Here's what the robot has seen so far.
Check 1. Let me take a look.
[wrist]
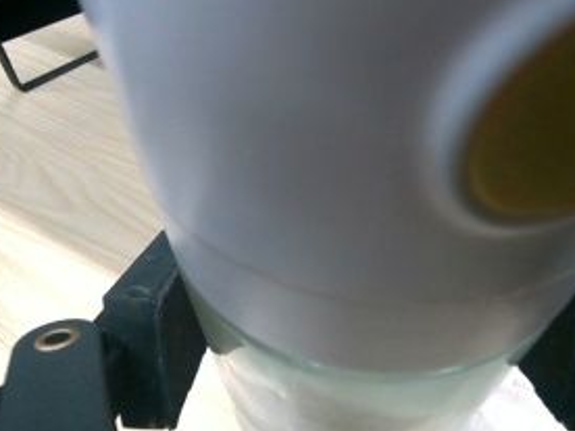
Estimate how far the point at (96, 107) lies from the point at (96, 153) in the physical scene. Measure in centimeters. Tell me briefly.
Roughly 7.5 cm.
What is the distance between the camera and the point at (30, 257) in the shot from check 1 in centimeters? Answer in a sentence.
That's 31.1 cm.
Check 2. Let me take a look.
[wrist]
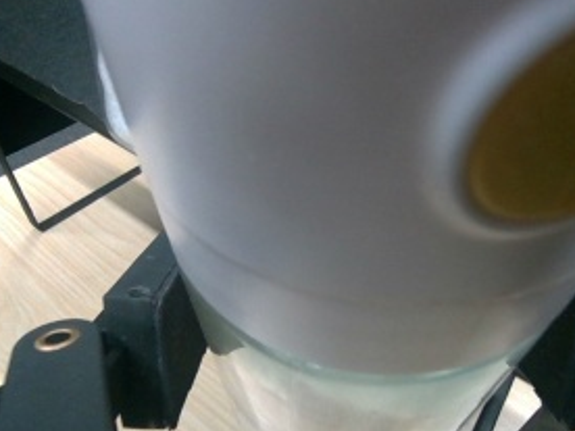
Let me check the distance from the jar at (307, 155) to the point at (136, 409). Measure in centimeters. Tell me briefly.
Estimated: 5.7 cm.
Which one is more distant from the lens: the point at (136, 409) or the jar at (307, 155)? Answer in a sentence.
The point at (136, 409) is more distant.
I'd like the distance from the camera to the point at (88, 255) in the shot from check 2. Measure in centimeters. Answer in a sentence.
The point at (88, 255) in the shot from check 2 sits about 47.4 cm away.
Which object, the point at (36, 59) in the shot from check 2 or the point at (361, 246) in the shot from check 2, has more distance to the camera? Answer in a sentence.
I think the point at (36, 59) in the shot from check 2.
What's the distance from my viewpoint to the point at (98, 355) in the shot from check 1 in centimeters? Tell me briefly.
Depth: 6.2 cm.
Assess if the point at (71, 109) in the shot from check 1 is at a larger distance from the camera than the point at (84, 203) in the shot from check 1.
Yes.
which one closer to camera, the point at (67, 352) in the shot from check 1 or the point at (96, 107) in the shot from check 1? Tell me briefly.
Closer: the point at (67, 352) in the shot from check 1
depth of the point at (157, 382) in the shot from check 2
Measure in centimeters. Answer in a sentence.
It's roughly 7.4 cm from the lens.
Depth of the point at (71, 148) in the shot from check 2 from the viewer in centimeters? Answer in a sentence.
It's about 60.6 cm away.
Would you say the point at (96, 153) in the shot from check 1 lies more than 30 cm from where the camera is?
Yes.
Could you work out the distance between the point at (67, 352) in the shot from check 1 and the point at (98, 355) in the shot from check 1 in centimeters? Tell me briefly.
Just about 0.4 cm.
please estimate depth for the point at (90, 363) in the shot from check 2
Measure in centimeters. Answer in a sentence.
It's roughly 6.1 cm from the lens.
